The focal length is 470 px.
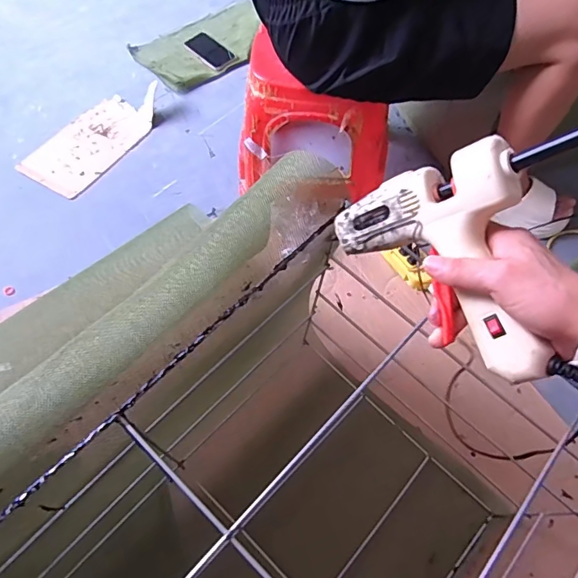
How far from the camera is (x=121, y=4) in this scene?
4.858 feet

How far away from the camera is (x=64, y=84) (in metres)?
1.30

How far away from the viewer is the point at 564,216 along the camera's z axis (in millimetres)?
958

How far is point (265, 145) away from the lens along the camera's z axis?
3.072 ft

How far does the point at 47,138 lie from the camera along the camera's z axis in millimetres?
1161

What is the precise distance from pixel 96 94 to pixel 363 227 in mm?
1141

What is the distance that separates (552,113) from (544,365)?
626mm

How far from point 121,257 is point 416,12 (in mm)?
606

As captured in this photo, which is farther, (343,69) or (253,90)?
(253,90)

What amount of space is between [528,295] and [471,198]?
0.251 feet

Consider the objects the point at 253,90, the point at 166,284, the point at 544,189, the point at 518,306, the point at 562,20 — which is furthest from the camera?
the point at 544,189

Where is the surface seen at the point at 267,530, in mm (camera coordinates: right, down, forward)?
(-38, 433, 846)

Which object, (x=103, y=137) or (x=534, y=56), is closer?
(x=534, y=56)

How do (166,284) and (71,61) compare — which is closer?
(166,284)

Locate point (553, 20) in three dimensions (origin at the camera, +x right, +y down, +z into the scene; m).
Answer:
(0.367, -0.372, 0.654)

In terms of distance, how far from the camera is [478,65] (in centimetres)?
69.5

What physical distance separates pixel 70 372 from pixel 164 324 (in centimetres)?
8.0

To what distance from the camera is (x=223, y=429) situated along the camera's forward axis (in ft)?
2.48

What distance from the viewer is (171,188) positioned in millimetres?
1087

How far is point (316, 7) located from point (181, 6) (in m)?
0.97

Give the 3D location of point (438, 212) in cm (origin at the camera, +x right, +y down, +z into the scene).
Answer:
(10.9, -5.6, 34.4)

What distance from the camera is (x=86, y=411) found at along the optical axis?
362mm

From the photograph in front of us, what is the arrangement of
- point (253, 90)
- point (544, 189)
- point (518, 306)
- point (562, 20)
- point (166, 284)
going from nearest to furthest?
point (518, 306) < point (166, 284) < point (562, 20) < point (253, 90) < point (544, 189)
